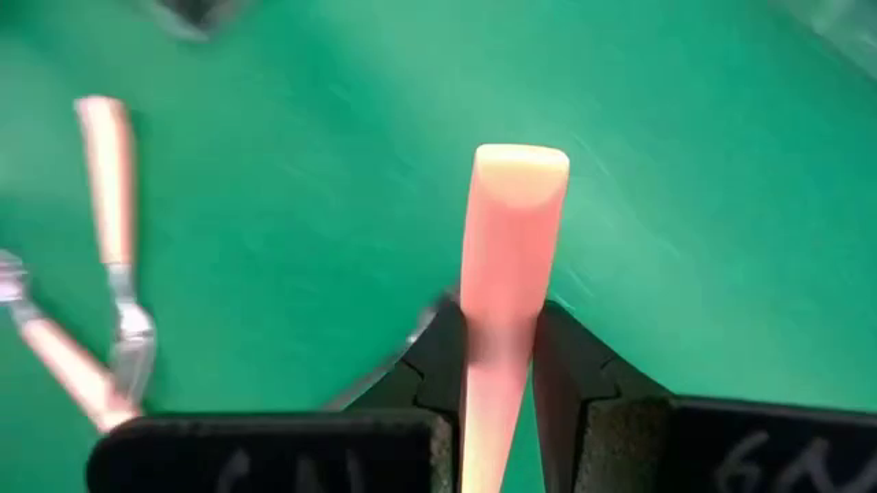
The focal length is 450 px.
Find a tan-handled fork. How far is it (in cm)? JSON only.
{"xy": [102, 117], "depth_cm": 30.2}
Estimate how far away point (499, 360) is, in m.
0.098
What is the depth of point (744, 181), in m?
0.232
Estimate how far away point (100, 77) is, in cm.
32.3
